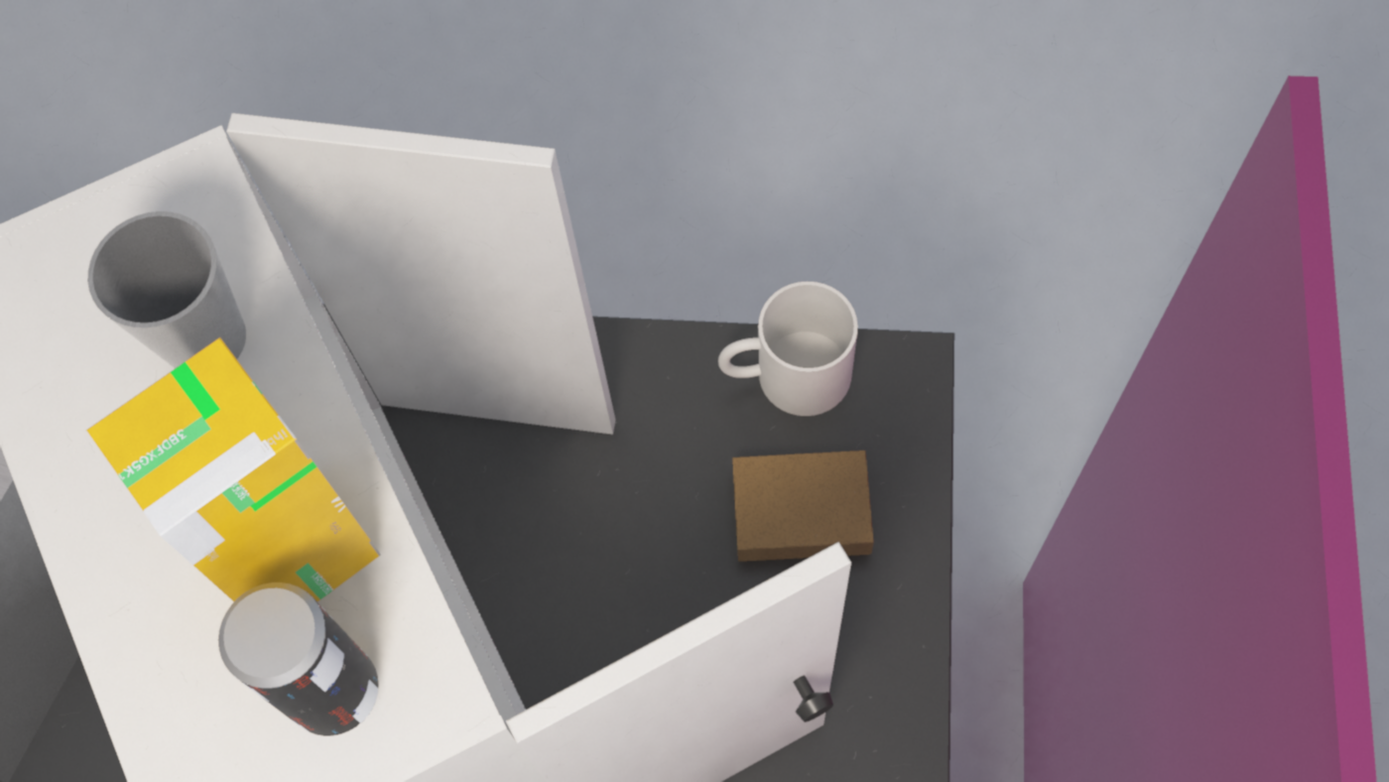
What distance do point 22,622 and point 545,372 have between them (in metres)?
0.464

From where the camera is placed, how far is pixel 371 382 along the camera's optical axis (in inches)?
58.57

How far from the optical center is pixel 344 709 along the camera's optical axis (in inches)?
35.53

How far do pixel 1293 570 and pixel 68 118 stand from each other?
2165mm

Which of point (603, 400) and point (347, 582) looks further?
point (603, 400)

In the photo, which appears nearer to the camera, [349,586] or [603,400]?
[349,586]

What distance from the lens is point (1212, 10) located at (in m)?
2.660

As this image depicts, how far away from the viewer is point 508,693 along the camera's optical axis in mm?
1428

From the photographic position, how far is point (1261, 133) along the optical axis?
1209 millimetres

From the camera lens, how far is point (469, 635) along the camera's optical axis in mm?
1204

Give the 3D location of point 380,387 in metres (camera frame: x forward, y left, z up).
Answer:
(1.496, 0.279, 0.003)

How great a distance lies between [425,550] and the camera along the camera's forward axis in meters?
1.230

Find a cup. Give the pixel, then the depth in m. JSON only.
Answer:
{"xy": [164, 284], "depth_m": 1.013}

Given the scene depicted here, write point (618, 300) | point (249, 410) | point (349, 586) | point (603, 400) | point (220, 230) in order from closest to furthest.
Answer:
1. point (249, 410)
2. point (349, 586)
3. point (220, 230)
4. point (603, 400)
5. point (618, 300)

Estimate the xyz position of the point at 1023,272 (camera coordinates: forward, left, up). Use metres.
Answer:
(2.500, -0.488, 0.176)

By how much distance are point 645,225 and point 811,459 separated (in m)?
1.143

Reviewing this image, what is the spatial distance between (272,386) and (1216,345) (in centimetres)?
72.2

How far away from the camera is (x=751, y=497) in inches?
57.35
